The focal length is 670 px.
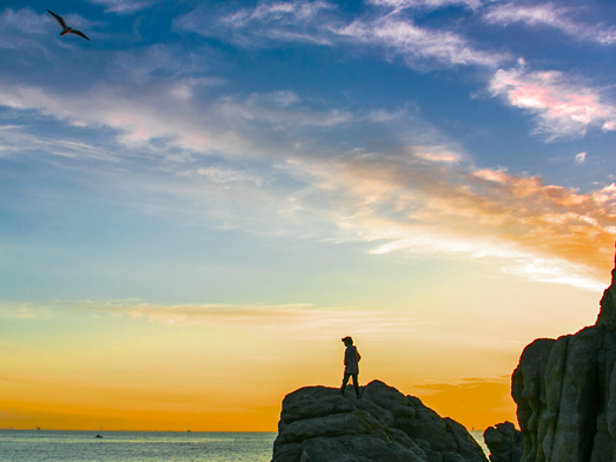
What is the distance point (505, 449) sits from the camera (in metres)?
34.6

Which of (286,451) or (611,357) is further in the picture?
(286,451)

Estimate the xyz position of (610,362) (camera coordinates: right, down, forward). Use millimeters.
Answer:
(5739, 2500, 12979)

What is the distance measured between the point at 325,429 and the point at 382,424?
10.4ft

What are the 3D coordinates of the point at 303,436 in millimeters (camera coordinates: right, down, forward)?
(-232, 8569, 27853)

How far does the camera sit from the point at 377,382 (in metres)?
35.2

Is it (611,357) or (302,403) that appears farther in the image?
(302,403)

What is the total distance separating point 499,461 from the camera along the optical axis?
3433 centimetres

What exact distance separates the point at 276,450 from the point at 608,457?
17838mm

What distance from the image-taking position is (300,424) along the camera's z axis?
28.3 m

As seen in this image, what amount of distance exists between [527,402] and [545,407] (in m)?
1.69

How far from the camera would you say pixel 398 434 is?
29.7 m

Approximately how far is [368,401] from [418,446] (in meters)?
3.05

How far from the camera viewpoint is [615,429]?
38.4ft

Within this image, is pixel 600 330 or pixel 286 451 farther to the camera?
pixel 286 451

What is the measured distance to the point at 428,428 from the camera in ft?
105

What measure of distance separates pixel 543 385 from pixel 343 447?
12528 mm

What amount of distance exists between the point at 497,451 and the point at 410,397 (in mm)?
5238

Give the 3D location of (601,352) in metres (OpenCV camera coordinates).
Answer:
(5.69, 2.37, 13.27)

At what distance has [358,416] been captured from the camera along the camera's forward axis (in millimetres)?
28677

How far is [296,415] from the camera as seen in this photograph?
97.4 ft
